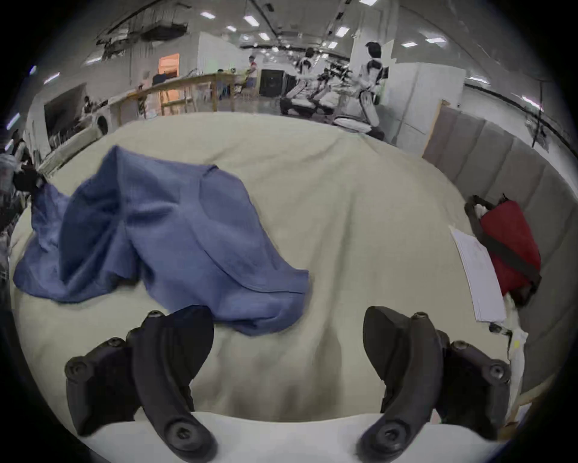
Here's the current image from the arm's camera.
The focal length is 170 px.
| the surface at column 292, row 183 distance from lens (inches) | 10.0 |
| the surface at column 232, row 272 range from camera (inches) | 5.4 |
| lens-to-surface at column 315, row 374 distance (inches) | 3.7 |
